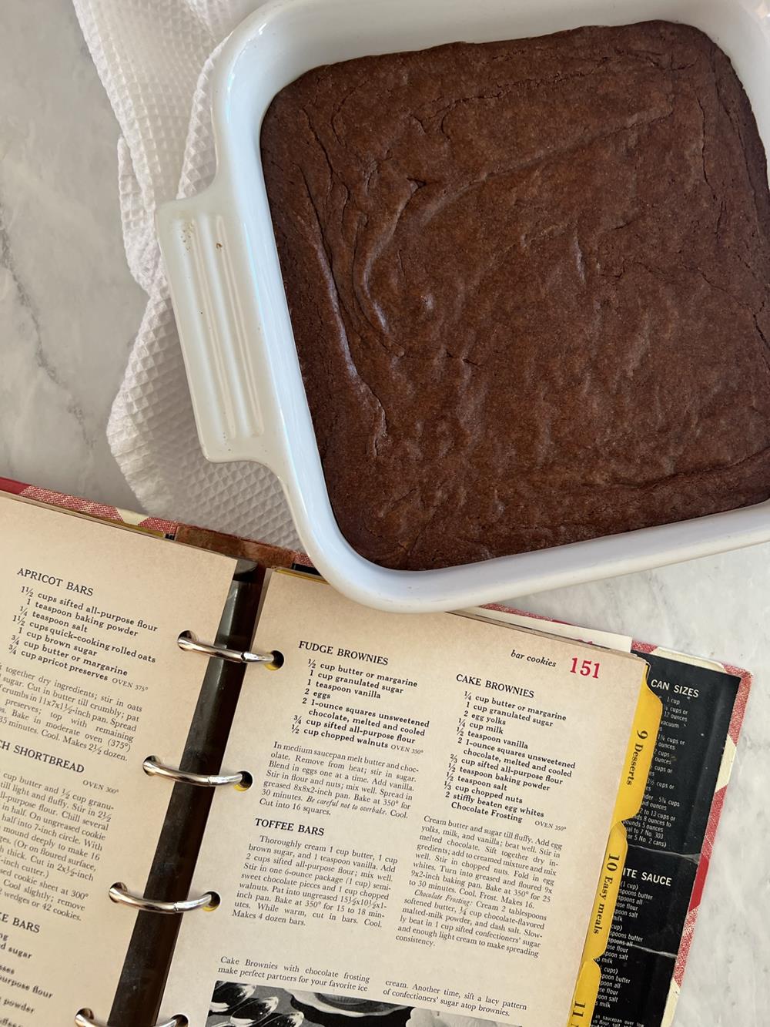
Can you tell how far the metal binder ring near (x=162, y=906) is from the camera?
(1) 32.8 cm (2) 81.9 cm (3) 51.8 cm
Answer: (3) 51.8 cm
Next, the distance between the spot at pixel (x=687, y=40) and the ridged handle grip near (x=217, y=324).
(1) 23.5 cm (2) 12.6 cm
Answer: (1) 23.5 cm
Work out how far the ridged handle grip near (x=217, y=324) is from the camera's viewpoint.
(1) 21.6 cm (2) 47.5 cm
Answer: (2) 47.5 cm
Between the metal binder ring near (x=162, y=906) and the spot at pixel (x=161, y=535), how far is it?
(1) 10.7 cm (2) 15.8 cm
Answer: (2) 15.8 cm
how far away is the spot at pixel (x=21, y=823) from the spot at pixel (x=484, y=640)
(1) 32.8 cm (2) 9.4 cm (3) 14.3 cm (4) 21.6 cm
Answer: (4) 21.6 cm
How much distance separates the camera from the spot at pixel (x=687, y=40)?
(1) 29.1 cm (2) 51.6 cm
Answer: (2) 51.6 cm
